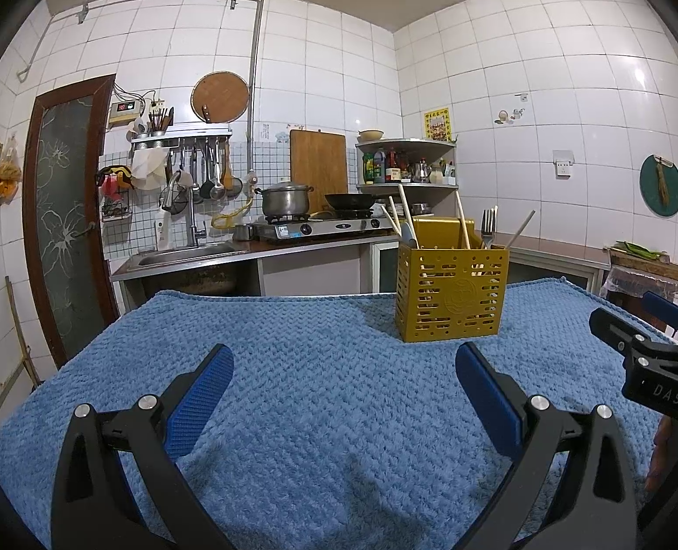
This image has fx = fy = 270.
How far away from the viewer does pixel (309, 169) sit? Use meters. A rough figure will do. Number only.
1.69

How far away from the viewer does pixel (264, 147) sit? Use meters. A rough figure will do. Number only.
1.51

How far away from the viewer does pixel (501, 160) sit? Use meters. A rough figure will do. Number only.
1.46

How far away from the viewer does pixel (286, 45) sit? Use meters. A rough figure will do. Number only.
1.38

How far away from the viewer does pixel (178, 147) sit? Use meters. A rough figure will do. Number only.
1.18

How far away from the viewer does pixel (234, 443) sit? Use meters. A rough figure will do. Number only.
0.19

